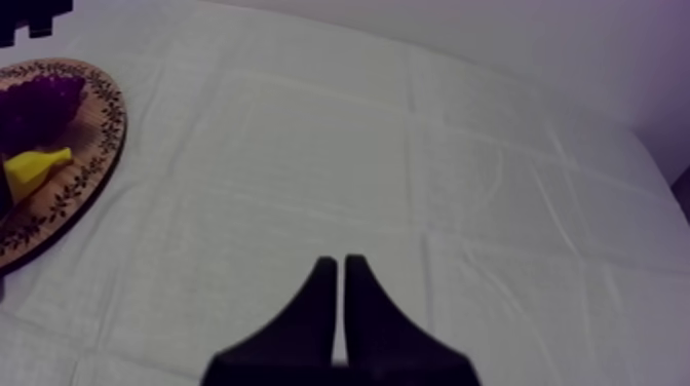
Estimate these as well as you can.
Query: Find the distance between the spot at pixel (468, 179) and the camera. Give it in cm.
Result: 42.4 centimeters or so.
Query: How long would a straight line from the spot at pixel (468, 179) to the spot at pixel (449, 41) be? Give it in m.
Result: Around 0.293 meters.
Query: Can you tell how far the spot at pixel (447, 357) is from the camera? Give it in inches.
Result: It's roughly 2.3 inches from the lens.
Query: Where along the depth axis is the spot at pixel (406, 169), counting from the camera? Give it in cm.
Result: I'd estimate 41.0 centimeters.
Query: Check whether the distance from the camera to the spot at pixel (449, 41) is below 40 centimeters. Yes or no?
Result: No.
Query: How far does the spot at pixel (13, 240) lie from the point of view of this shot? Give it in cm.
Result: I'd say 23.6 centimeters.
